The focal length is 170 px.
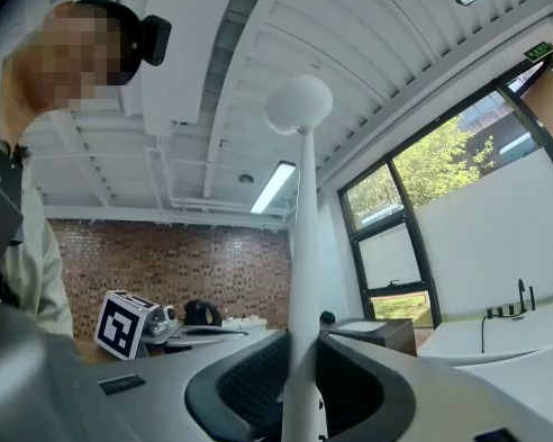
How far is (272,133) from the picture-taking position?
92.80 inches

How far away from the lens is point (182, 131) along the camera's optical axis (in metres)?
2.15

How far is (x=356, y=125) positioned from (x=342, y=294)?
261.2 cm

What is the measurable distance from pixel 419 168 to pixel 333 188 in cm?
158.0

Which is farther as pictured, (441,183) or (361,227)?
(361,227)

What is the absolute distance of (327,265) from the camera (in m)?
2.78

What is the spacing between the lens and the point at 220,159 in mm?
2704

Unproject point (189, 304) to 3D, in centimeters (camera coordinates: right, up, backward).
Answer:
(-126.6, -113.9, -216.3)

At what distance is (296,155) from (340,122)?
887 millimetres

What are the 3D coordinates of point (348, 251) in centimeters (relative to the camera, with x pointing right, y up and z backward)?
(122.2, -50.5, -267.7)

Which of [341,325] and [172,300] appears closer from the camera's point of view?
[341,325]

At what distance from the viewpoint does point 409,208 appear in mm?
1876

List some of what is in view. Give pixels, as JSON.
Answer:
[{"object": "handle", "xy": [302, 290]}]

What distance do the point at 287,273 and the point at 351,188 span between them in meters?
2.34

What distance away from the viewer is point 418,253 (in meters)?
1.69

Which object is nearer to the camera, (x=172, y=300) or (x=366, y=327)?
(x=366, y=327)

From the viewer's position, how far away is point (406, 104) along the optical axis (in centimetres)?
156.7

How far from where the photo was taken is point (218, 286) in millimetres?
3182
